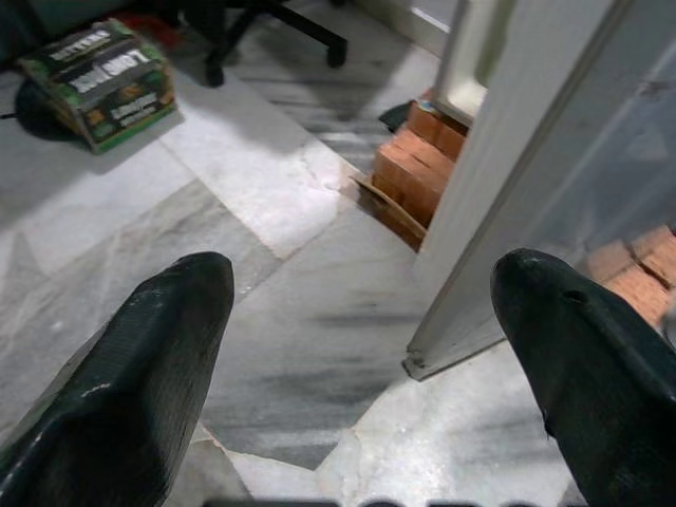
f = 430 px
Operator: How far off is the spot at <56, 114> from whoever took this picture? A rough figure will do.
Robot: around 97 cm
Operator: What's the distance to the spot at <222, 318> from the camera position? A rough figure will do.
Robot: around 10 cm
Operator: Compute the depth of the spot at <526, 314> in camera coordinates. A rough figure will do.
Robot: around 9 cm
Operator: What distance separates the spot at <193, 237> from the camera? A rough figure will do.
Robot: around 89 cm
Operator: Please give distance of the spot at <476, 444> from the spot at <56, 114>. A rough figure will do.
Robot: around 110 cm
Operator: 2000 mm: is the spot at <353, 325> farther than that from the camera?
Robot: no
